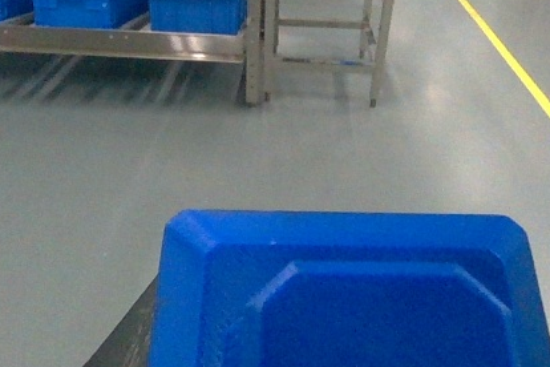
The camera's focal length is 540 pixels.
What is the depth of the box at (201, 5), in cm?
204.2
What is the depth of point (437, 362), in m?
0.062
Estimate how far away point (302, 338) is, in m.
0.060
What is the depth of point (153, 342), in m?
0.064
